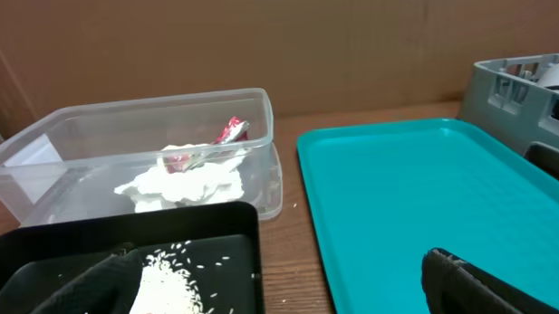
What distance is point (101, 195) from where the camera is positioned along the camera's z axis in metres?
0.335

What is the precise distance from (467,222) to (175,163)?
326mm

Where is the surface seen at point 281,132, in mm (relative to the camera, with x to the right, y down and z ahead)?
(4, -46, 559)

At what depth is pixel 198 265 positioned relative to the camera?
11.84 inches

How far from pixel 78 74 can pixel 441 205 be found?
0.651m

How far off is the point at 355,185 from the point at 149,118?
317mm

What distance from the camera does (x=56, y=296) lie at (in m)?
0.062

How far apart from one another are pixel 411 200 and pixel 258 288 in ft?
0.713

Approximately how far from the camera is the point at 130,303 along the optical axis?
0.090 m

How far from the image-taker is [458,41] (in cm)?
56.5

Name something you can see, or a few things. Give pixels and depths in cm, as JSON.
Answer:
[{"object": "teal tray", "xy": [409, 191], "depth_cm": 37.7}]

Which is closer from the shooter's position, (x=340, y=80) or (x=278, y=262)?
(x=278, y=262)

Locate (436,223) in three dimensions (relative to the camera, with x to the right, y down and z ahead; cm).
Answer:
(17.6, 7.4, 32.6)

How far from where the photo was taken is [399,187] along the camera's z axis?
1.261ft

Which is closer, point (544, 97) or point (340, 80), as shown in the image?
point (544, 97)

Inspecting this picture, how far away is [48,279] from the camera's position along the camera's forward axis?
298 mm

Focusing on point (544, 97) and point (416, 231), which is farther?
point (544, 97)

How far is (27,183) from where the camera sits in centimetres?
31.3
